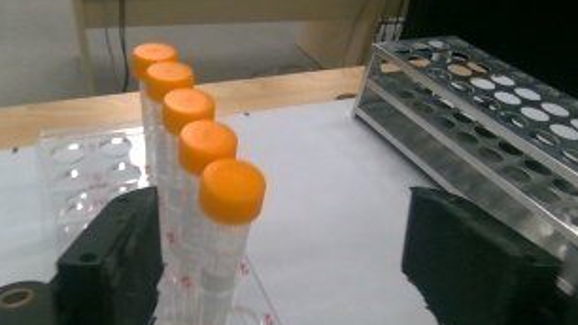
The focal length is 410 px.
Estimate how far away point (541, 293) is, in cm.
7.1
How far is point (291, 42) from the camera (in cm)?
231.8
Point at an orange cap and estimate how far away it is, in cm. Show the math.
Position in the image: (231, 180)
Edges: (202, 185), (263, 197)
Span in pixels = sqrt((263 - 202)^2 + (197 - 185)^2) = 62 px
Actual span ≈ 1.9 cm
Depth = focal length * actual span / span in pixels = 410 * 1.9 / 62 = 12.6 cm
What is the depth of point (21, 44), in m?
2.008
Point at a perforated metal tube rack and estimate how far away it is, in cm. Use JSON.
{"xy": [546, 138], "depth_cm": 26.5}
